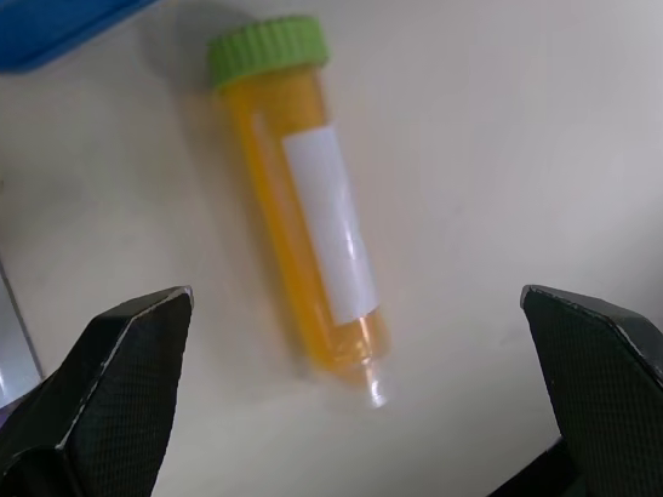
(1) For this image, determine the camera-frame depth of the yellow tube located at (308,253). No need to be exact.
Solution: 6 in from the camera.
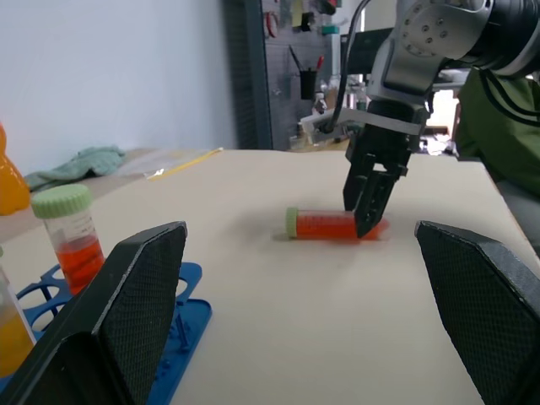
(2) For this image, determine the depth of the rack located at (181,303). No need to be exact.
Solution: 9 in from the camera.
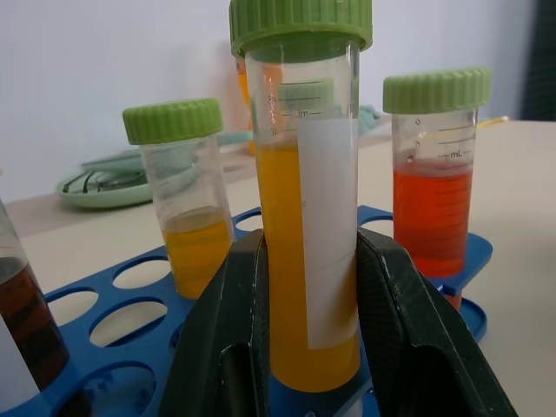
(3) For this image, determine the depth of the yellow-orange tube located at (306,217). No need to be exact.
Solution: 3 in from the camera.
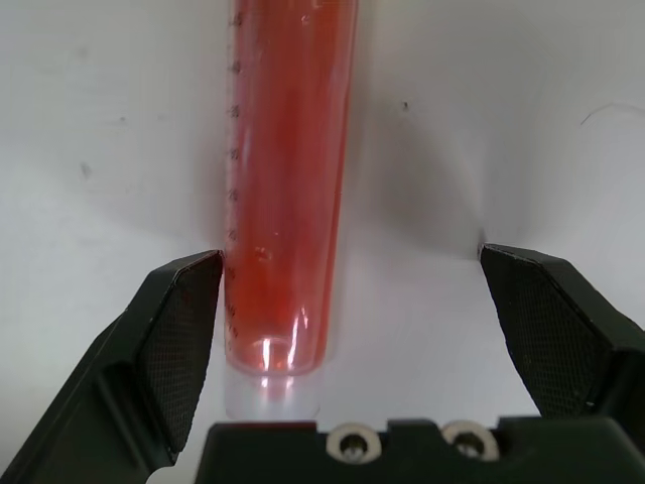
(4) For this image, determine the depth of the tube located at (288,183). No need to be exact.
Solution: 3 in from the camera.
